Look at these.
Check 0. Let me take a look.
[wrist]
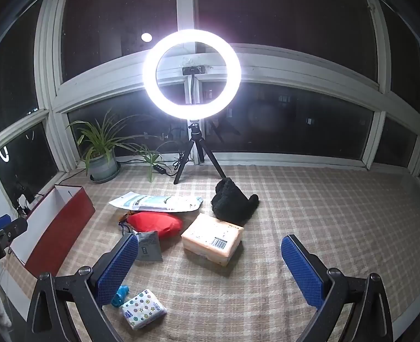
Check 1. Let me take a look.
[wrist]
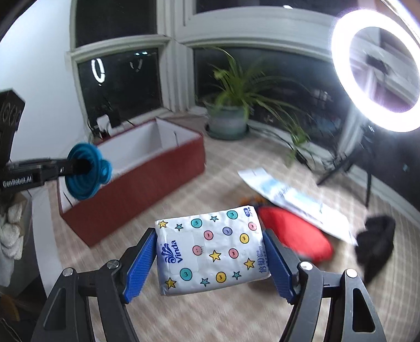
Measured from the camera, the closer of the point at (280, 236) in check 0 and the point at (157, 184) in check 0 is the point at (280, 236) in check 0.
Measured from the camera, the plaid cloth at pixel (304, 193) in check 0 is 497 mm away.
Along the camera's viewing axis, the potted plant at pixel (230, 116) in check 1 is 479 mm out.
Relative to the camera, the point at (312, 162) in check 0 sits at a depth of 658 mm.
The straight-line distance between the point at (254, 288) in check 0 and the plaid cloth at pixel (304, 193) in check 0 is 358 mm.
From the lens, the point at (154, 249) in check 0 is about 320 mm away.
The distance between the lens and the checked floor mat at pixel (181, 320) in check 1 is 161 mm.
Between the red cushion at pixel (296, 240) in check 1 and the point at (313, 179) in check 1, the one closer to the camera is the red cushion at pixel (296, 240) in check 1.
